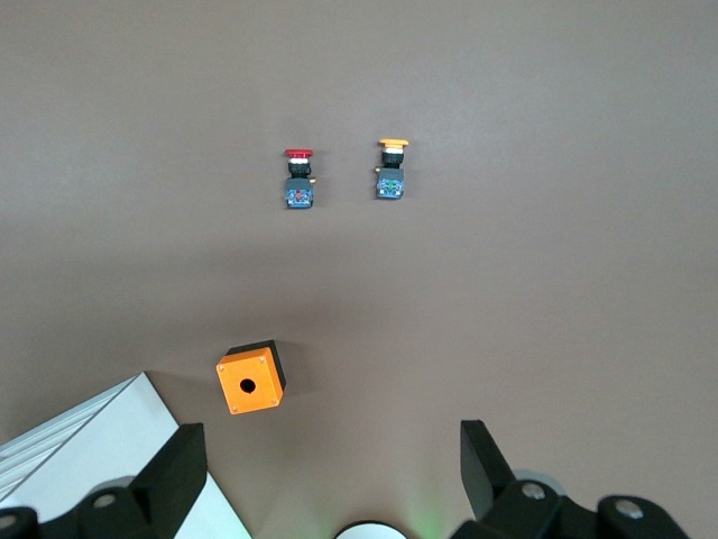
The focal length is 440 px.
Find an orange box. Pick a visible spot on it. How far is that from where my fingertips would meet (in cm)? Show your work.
Where the fingertips would meet: pixel (332, 429), depth: about 16.4 cm
Orange box: pixel (250, 373), depth: about 60.1 cm
Forward = object depth - fingertip depth = 60.1 - 16.4 = 43.7 cm
Right of the fingertips: about -14.3 cm
Down from the fingertips: about 8.2 cm
Total distance = sqrt(forward^2 + right^2 + down^2) = sqrt(43.7^2 + (-14.3)^2 + 8.2^2) = 46.7 cm
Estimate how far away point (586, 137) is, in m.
0.590
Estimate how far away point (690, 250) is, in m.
0.623
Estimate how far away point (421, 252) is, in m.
0.627
